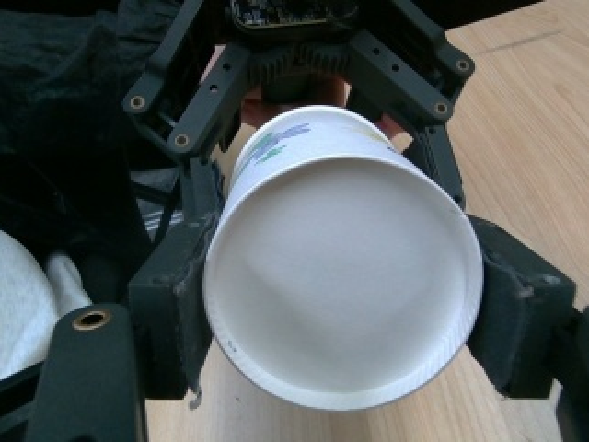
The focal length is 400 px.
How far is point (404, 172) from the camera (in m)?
0.07
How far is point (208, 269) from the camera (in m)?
0.07
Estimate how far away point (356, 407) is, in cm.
7.8
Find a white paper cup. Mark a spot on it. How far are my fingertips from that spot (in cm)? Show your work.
Where the fingertips would meet: pixel (330, 244), depth ≈ 11.2 cm
White paper cup: pixel (345, 262), depth ≈ 7.6 cm
Forward = object depth - fingertip depth = 7.6 - 11.2 = -3.6 cm
Right of the fingertips ≈ 0.0 cm
Down from the fingertips ≈ 0.1 cm
Distance = sqrt(forward^2 + right^2 + down^2) = sqrt((-3.6)^2 + 0.0^2 + 0.1^2) = 3.6 cm
